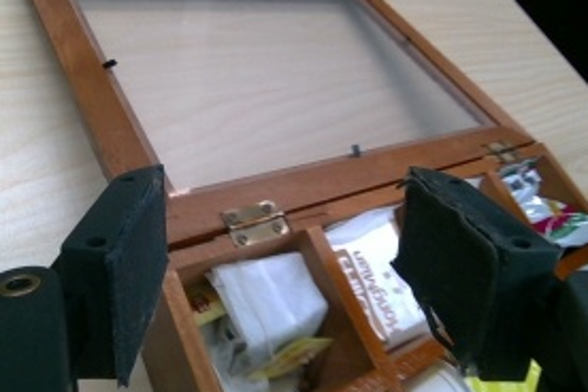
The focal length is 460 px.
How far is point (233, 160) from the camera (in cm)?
25.0
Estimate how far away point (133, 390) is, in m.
0.174
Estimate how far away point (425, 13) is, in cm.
43.0
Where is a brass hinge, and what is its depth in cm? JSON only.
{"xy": [254, 222], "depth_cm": 17.4}
